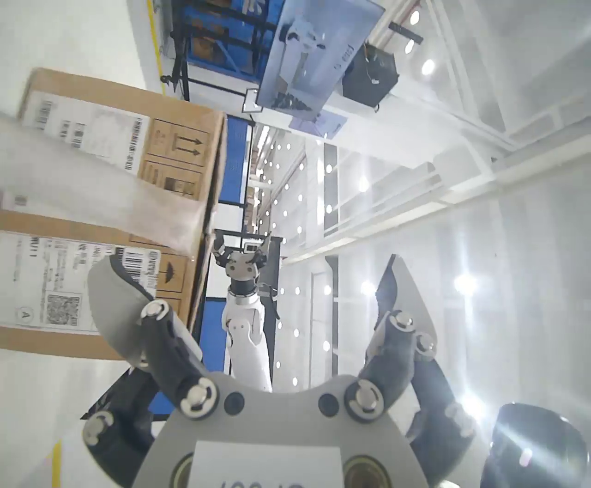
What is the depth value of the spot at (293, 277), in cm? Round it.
Estimated at 679 cm.
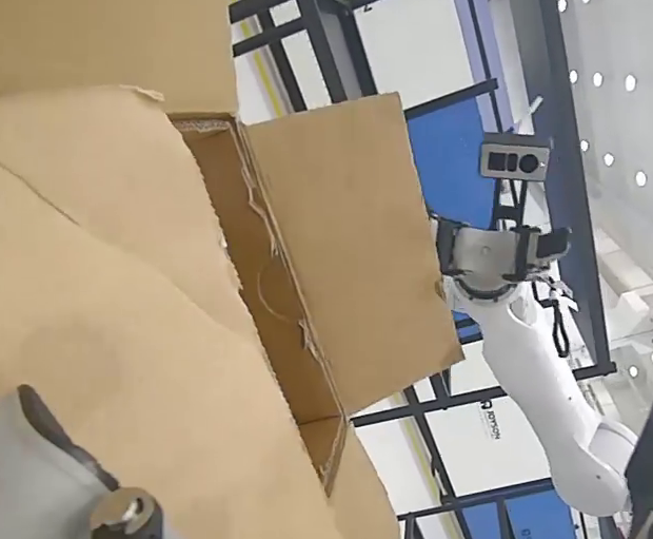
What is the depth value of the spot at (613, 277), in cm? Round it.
Estimated at 596 cm.
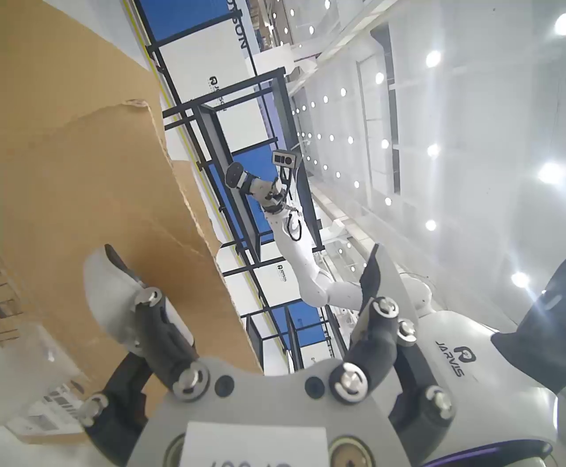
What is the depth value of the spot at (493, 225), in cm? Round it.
Estimated at 378 cm.
